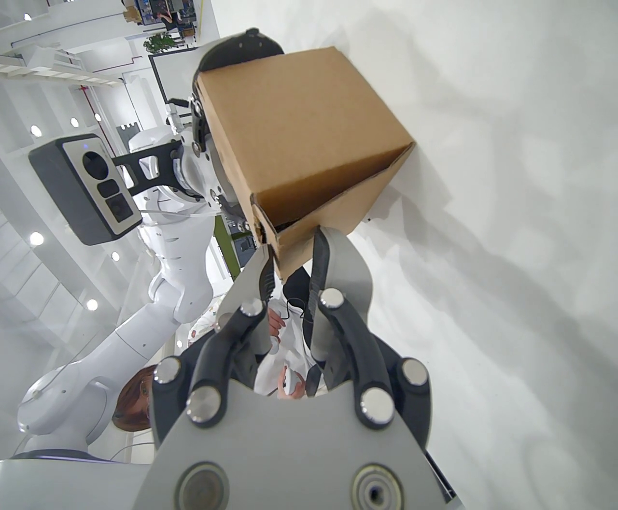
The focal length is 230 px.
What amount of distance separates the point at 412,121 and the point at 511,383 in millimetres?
128

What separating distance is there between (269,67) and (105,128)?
24.993 ft

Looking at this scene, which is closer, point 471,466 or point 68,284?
point 471,466

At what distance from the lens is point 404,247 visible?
139 mm

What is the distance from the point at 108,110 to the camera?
5261 millimetres

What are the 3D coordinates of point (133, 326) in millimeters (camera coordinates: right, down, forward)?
(-329, 168, 434)

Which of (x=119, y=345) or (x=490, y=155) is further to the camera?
(x=119, y=345)

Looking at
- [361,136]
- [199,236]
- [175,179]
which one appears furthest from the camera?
[199,236]

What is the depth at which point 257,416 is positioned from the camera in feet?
0.178

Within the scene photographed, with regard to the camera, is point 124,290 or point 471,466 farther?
point 124,290

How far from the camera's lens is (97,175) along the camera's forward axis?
13.3 cm

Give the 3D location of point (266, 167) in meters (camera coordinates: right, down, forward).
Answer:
(-0.015, -0.031, 0.095)

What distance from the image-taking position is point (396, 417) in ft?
0.178

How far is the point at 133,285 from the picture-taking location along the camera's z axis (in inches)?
209.32

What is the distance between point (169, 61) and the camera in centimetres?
120.2

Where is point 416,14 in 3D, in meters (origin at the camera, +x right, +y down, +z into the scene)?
(0.043, -0.085, 0.079)

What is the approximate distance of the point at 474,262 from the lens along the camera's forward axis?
0.313ft

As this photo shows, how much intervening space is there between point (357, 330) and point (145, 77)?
23.599 ft

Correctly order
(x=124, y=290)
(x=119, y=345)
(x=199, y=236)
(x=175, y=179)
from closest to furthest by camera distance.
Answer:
(x=175, y=179), (x=199, y=236), (x=119, y=345), (x=124, y=290)

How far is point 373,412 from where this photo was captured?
5.3cm

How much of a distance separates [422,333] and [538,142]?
13.0cm

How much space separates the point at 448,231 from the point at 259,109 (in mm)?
105

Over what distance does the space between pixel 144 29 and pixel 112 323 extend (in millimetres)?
5673
